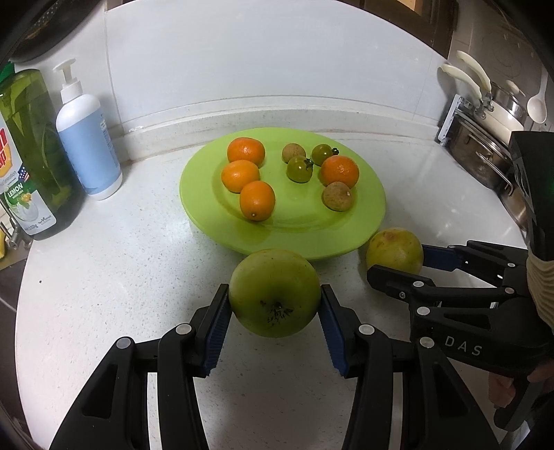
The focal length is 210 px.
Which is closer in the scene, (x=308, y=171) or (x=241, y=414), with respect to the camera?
(x=241, y=414)

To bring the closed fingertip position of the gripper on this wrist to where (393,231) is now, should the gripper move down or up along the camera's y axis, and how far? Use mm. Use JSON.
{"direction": "up", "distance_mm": 38}

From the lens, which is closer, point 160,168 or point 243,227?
point 243,227

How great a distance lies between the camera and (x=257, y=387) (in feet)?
0.37

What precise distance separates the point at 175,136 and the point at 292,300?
28.3 centimetres

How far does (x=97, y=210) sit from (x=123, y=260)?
4.10 inches

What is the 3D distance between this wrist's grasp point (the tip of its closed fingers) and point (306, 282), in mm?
35

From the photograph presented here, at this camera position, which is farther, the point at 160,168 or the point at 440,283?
the point at 160,168

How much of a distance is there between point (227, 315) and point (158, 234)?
0.12 metres

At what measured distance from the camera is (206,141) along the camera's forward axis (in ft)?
0.94

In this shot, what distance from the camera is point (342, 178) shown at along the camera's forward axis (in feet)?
0.67

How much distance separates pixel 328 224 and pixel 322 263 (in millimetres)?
38

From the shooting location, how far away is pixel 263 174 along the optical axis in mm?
237

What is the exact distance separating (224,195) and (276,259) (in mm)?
127

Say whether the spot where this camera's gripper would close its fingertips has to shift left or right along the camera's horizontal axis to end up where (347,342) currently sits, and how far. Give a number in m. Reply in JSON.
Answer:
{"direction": "right", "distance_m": 0.029}

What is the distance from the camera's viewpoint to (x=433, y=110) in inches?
14.59

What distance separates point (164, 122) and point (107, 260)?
20.9cm

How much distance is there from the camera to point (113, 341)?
114 mm

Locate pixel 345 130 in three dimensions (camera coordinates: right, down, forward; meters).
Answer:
(0.134, -0.196, 0.350)

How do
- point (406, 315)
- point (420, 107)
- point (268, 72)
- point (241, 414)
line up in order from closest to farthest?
point (241, 414), point (406, 315), point (268, 72), point (420, 107)

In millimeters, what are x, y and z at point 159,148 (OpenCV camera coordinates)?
(-170, -129, 264)

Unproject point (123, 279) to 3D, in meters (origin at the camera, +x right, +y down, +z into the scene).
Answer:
(-0.132, 0.039, 0.149)

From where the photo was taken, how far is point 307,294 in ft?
0.33

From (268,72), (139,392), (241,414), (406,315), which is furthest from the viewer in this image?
(268,72)

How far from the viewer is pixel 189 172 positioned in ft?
0.68

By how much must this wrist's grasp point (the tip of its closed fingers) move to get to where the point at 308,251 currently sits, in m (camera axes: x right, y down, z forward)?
(0.026, -0.023, 0.030)

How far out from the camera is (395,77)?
28.5cm
